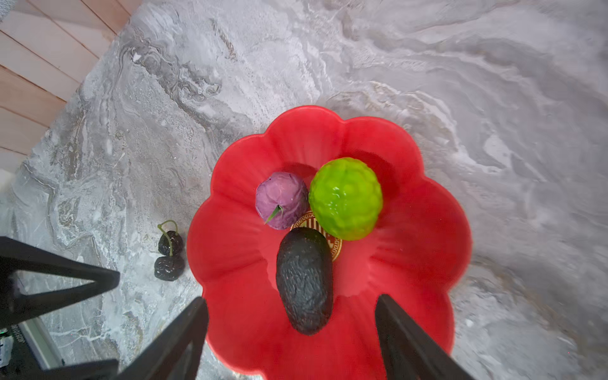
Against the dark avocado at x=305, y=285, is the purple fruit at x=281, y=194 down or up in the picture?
up

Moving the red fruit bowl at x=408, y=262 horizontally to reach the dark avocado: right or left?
left

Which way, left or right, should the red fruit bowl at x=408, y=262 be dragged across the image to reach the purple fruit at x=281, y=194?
left

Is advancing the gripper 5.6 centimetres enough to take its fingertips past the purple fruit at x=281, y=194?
nope

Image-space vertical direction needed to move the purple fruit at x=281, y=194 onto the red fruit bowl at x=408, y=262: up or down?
down

